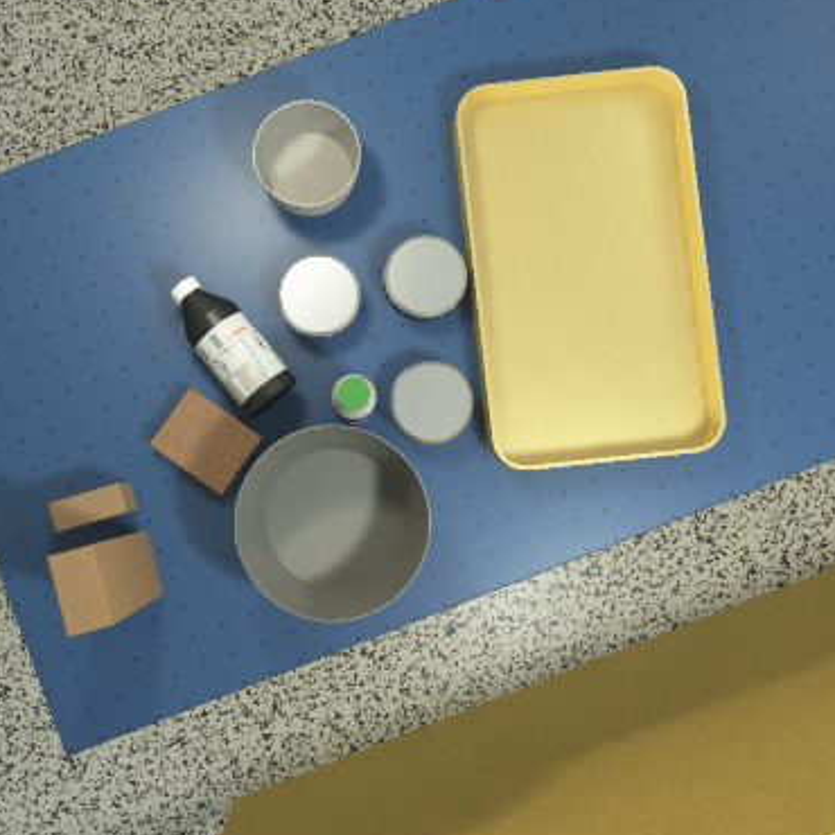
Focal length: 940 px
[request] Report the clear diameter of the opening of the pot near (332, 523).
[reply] Roughly 18.3 cm.
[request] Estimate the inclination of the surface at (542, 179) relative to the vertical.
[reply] Roughly 90°.
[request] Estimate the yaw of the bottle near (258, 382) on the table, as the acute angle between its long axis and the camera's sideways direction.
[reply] Roughly 51°.
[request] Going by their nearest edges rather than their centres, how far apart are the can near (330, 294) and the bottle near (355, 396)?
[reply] Roughly 5.0 cm.
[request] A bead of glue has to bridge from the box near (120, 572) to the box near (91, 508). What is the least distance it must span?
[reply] Roughly 2.2 cm.
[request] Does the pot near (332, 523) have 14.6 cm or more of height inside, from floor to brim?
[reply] No.
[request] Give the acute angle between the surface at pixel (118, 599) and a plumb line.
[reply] Roughly 0°.
